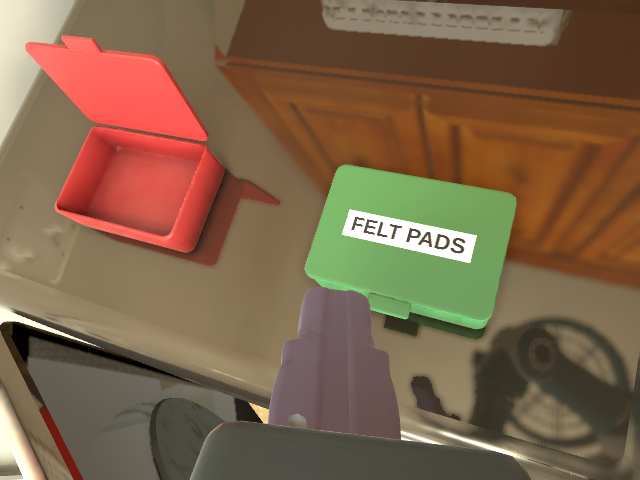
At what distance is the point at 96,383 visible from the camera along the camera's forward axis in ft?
1.93

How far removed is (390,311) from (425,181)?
0.319ft

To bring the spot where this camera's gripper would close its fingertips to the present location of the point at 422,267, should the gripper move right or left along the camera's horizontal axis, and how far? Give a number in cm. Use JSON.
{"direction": "right", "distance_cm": 6.5}

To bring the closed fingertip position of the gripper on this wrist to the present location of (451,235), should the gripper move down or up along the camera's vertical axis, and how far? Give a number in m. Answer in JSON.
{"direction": "up", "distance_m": 0.027}

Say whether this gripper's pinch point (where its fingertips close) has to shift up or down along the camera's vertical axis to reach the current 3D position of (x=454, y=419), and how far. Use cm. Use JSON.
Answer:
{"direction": "down", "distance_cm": 10.1}

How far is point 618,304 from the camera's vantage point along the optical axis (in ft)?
1.11

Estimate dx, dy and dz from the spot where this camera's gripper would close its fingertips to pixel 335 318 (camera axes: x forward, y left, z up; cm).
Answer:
(-2.4, 0.0, 0.1)

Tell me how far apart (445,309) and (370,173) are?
0.11 m

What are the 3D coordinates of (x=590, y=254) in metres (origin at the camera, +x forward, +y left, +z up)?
(0.354, -0.195, -0.010)

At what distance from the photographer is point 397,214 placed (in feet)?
1.15

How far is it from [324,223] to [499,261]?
0.407ft

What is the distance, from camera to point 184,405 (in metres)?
0.76

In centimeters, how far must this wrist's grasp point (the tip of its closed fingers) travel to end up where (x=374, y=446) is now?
12.1

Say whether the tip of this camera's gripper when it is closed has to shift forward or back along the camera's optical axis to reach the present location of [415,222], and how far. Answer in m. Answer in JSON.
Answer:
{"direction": "forward", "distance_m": 0.179}

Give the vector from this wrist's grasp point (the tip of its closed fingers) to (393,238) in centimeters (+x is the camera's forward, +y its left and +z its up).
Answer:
(17.8, -4.7, 2.5)

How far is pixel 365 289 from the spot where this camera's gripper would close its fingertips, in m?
0.17

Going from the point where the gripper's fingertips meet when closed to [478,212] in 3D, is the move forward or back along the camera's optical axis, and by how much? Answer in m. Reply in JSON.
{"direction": "forward", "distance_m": 0.170}

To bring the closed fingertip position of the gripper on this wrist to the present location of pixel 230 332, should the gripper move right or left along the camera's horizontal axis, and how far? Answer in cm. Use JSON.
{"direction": "left", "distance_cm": 7.9}

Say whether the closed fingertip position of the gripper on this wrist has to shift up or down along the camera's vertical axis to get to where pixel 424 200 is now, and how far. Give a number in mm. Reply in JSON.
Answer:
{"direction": "up", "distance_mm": 52}

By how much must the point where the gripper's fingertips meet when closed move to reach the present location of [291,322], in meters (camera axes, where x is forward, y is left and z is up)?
(0.228, 0.028, -0.042)
